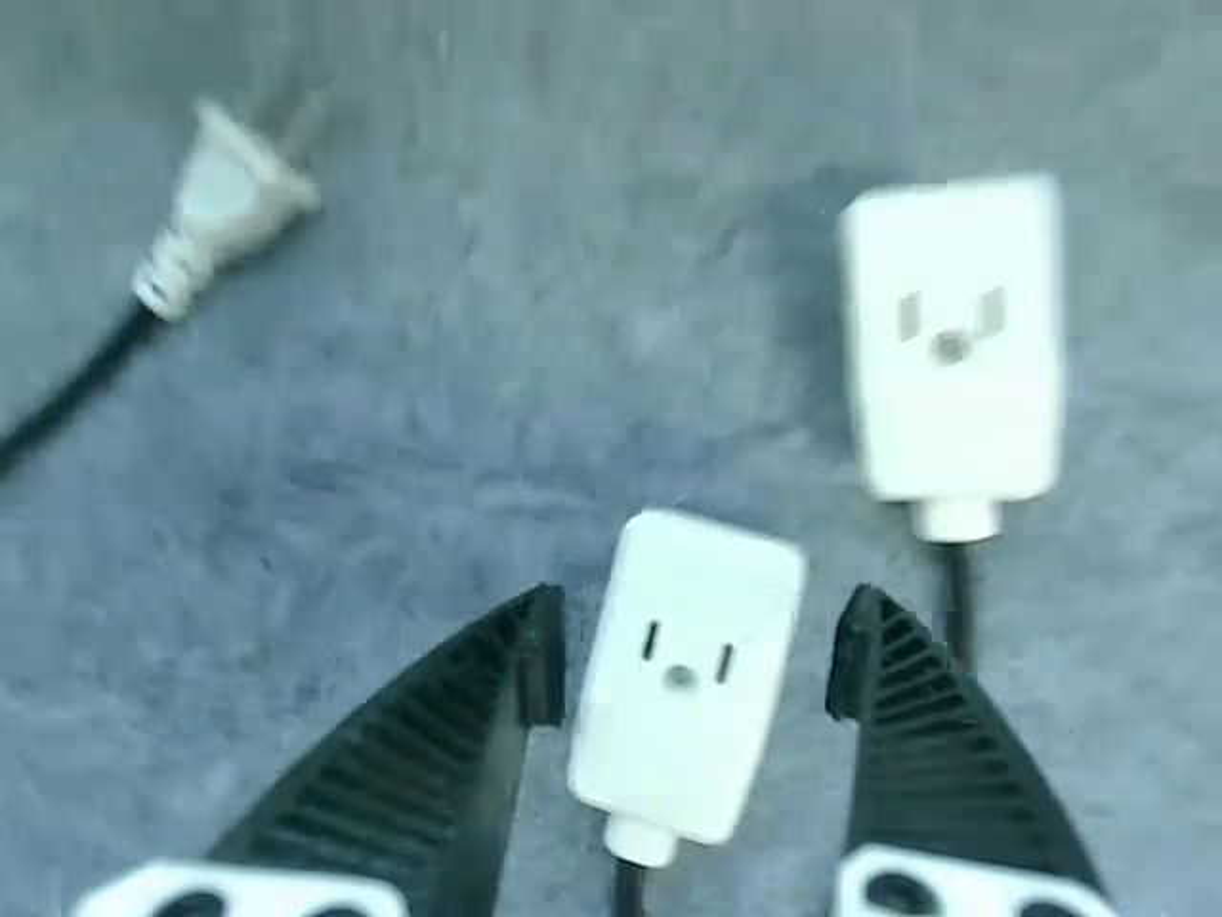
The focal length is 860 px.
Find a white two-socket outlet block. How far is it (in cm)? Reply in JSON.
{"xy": [951, 266], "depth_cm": 15.6}
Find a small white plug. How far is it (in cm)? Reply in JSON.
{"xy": [701, 602], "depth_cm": 15.1}
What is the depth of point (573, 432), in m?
0.177
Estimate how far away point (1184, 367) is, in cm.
16.4
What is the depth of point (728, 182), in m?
0.181
